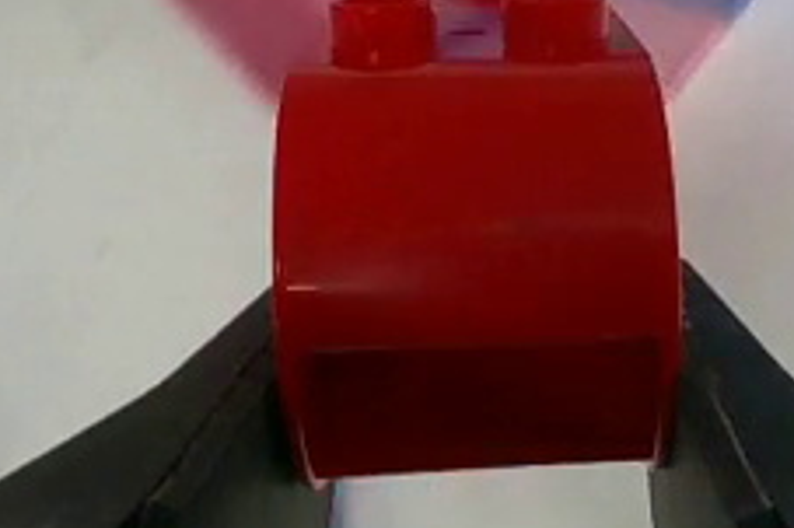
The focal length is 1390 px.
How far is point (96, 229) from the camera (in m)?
0.437
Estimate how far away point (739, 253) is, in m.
0.333
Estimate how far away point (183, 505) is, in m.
0.084
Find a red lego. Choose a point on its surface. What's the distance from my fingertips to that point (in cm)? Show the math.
Where the fingertips would meet: at (496, 294), depth ≈ 14.9 cm
Red lego: at (480, 298), depth ≈ 11.2 cm
Ahead = object depth - fingertip depth = 11.2 - 14.9 = -3.7 cm
Right of the fingertips ≈ 0.0 cm
Down from the fingertips ≈ -0.4 cm
Total distance = √(ahead² + right² + down²) = √((-3.7)² + 0.0² + (-0.4)²) = 3.7 cm
